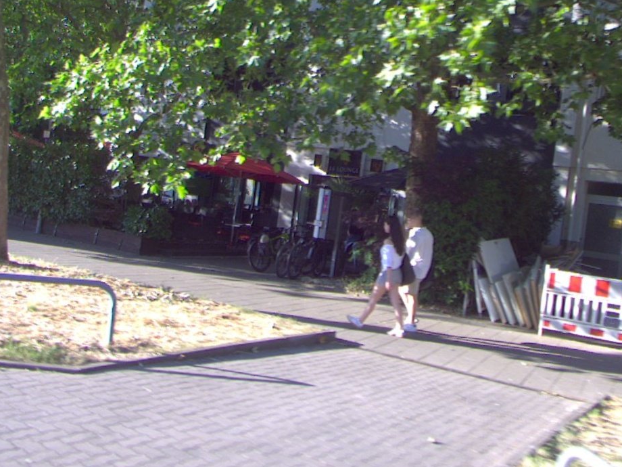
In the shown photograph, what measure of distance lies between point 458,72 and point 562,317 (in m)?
7.48

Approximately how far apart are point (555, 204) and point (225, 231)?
9653 mm

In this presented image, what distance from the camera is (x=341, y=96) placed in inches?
299

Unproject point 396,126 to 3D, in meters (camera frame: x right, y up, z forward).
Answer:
(2.49, 2.98, 19.20)

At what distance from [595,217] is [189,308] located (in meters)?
12.2

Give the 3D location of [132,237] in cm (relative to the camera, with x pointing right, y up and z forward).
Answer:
(-412, -8, 1558)

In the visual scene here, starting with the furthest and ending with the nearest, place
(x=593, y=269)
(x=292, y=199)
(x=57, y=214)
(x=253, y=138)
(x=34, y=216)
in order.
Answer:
(x=292, y=199)
(x=34, y=216)
(x=57, y=214)
(x=593, y=269)
(x=253, y=138)

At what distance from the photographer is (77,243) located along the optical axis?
16503 mm

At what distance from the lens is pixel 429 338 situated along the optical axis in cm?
946

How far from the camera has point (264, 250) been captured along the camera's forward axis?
14.9 metres

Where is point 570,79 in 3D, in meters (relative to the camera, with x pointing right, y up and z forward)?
(3.07, 1.75, 7.75)

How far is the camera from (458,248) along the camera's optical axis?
453 inches

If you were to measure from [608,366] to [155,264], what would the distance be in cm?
930

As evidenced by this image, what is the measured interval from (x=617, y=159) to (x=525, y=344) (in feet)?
27.2

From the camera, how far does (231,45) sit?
31.3 ft

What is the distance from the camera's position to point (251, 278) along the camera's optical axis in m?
14.0

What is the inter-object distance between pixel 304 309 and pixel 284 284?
299cm

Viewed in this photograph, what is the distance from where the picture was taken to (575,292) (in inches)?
412

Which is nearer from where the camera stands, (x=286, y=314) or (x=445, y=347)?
(x=445, y=347)

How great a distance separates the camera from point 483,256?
11.7 metres

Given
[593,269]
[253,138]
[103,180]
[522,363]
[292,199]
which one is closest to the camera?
[522,363]

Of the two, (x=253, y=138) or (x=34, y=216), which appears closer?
(x=253, y=138)

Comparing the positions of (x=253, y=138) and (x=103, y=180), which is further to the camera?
(x=103, y=180)
